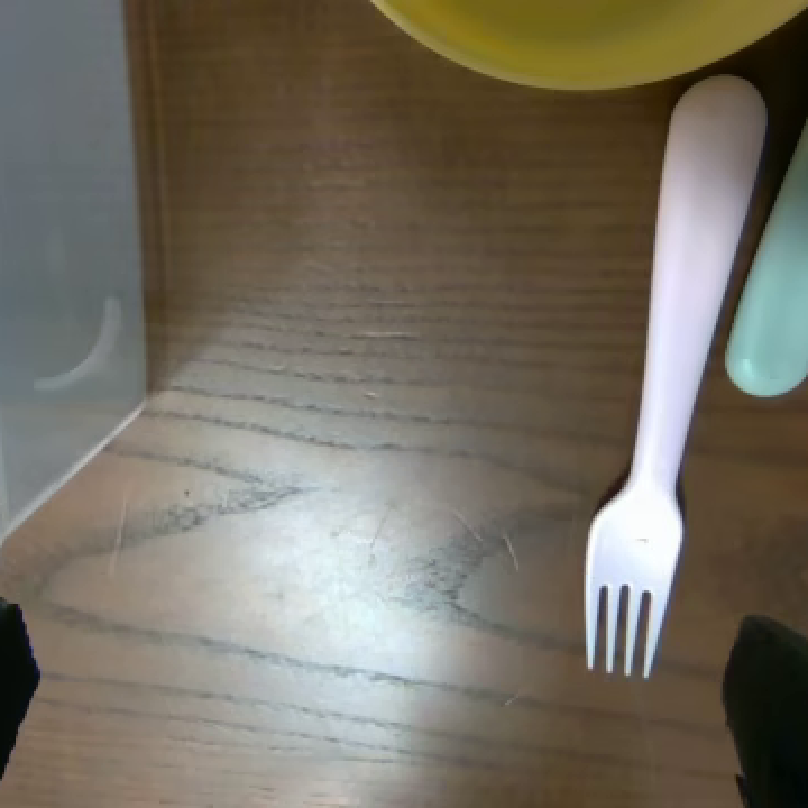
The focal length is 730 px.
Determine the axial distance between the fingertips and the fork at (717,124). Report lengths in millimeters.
approximately 110 mm
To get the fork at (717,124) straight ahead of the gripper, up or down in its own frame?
up
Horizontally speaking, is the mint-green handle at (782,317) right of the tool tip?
yes
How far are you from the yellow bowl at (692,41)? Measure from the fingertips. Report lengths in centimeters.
approximately 12.5 cm
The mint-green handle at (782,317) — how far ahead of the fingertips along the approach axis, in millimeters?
approximately 100 mm
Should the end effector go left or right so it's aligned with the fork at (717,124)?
right
